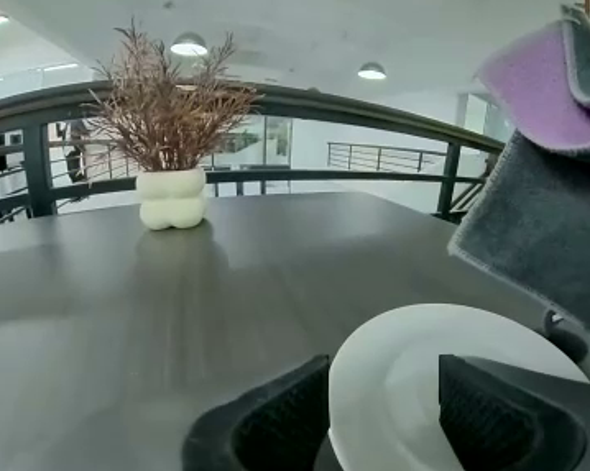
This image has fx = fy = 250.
Which of point <564, 171> and point <416, 89> is the camera farther from?
point <416, 89>
Find the distance between point <255, 233> and the camera. [inches] Digits only.
14
Please report the distance between the lens and point <474, 12>. [inches] Digits only.
95
How far back from the lens is point <502, 192> (inches)? Digits only.
4
Point <296, 225> is it farther from camera than point <191, 46>? Yes or no?
no
